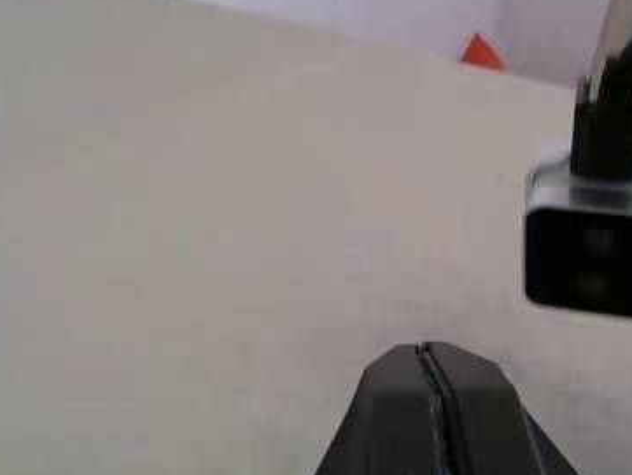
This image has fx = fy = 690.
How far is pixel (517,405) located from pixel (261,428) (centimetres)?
16.7 centimetres
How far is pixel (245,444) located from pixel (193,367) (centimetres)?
4.2 centimetres
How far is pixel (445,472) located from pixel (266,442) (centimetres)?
16.7 centimetres
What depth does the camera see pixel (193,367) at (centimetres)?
25.2 centimetres
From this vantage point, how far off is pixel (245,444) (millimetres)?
223 millimetres
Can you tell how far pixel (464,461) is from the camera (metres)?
0.066 metres
